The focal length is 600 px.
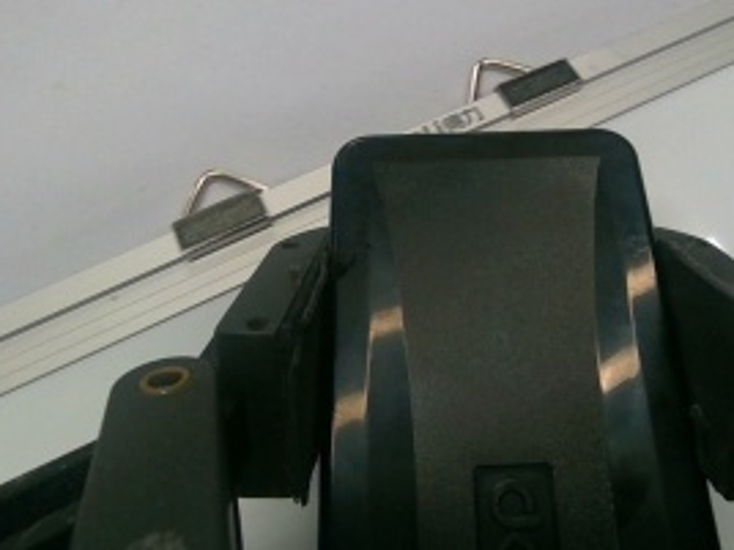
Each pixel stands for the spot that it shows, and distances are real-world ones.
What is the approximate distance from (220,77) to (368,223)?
8.8 cm

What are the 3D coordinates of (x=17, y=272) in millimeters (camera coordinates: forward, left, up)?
(140, 77, 1)

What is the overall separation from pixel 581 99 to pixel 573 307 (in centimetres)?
6.5

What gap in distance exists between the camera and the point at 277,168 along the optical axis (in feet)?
0.473

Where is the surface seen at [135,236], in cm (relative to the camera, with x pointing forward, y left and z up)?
(14.1, 5.2, 0.9)

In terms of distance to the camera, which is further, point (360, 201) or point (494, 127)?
point (494, 127)

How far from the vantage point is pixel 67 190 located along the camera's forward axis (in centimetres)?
14.9

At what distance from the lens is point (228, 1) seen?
6.69 inches

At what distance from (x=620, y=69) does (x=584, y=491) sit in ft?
0.322

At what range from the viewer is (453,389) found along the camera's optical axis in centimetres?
7.8

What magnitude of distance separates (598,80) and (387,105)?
0.051m

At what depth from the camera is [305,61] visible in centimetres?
15.8

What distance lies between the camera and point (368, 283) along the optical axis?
0.087 meters

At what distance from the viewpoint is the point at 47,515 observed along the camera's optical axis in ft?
0.221

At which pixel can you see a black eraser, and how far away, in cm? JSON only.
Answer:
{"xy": [480, 389], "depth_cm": 7.8}

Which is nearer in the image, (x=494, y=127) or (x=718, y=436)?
(x=718, y=436)

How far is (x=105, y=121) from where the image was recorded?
15.6 cm

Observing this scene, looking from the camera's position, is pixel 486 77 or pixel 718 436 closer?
pixel 718 436
